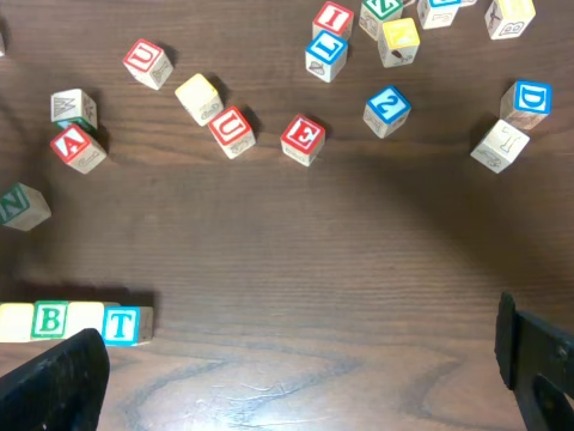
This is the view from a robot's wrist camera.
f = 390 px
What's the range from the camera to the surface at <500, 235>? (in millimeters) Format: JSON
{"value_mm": 341}
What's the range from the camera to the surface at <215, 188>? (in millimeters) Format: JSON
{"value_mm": 369}
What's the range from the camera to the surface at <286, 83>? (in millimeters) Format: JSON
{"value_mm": 391}
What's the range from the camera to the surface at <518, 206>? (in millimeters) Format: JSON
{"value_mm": 346}
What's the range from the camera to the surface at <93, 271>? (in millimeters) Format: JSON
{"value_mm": 357}
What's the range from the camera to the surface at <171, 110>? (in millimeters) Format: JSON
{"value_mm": 391}
